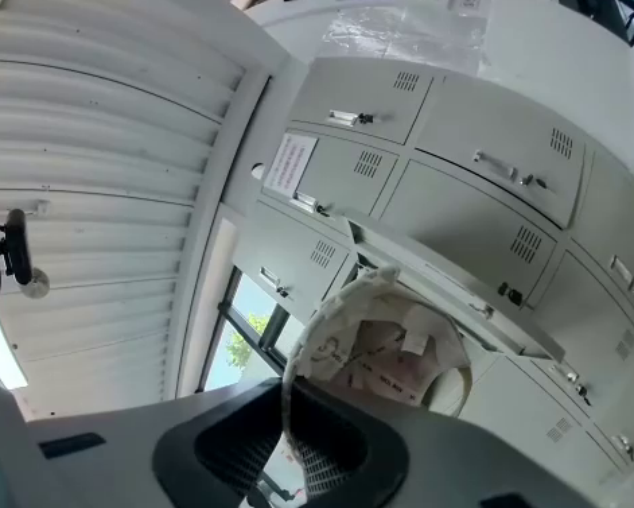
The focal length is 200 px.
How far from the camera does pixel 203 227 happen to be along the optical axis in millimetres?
1523

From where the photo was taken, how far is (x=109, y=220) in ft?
3.301

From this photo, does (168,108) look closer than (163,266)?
Yes

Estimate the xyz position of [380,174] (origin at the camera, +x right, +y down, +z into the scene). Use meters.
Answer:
(0.172, -0.215, 0.538)

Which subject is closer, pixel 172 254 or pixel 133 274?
pixel 133 274

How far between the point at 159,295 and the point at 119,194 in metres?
1.047

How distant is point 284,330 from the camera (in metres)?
1.581

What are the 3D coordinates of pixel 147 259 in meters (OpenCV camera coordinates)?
(-1.425, 0.012, 1.377)

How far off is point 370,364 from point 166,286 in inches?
83.87

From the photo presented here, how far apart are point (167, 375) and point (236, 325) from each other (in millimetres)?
1475

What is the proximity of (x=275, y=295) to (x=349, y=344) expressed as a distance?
598mm

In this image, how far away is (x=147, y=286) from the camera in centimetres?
145.8

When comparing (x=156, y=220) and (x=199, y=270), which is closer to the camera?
(x=156, y=220)

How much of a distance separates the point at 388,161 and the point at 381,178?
0.051 m

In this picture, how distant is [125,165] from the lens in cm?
96.8

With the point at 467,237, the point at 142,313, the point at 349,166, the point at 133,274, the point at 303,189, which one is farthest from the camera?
the point at 142,313

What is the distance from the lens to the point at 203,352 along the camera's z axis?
6.704ft

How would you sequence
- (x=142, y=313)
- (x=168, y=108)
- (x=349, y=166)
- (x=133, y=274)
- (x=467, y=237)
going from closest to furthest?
1. (x=467, y=237)
2. (x=349, y=166)
3. (x=168, y=108)
4. (x=133, y=274)
5. (x=142, y=313)

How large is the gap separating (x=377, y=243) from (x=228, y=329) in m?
2.090

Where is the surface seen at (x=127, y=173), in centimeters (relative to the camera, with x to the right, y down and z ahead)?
(-124.8, -59.3, 99.9)

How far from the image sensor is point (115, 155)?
2.895 ft

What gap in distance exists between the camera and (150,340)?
1663 millimetres

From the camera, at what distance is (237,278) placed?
187.7 cm
